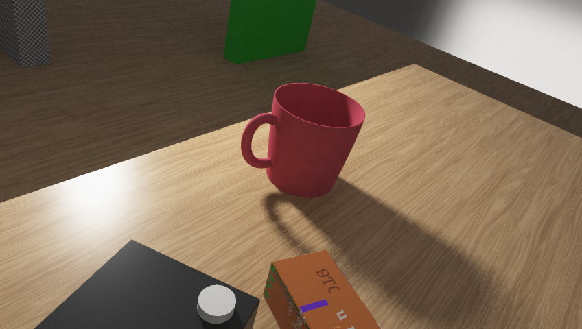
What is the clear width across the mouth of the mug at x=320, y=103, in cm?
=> approx. 8.8cm
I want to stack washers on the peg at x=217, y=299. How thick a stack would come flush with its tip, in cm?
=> approx. 0.7cm
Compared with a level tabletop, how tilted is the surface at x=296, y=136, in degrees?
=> approx. 86 deg
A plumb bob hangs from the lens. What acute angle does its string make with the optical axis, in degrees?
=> approx. 57 deg
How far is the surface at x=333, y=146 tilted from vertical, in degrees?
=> approx. 4 deg
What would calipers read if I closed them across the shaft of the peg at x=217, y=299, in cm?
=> approx. 2.3cm
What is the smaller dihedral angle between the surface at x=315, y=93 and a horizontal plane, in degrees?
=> approx. 87 deg
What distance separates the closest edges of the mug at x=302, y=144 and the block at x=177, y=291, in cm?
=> approx. 14.4cm
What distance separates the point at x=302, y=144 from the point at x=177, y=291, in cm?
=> approx. 17.9cm
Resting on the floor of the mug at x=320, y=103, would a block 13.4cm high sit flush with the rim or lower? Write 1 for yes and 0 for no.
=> 0
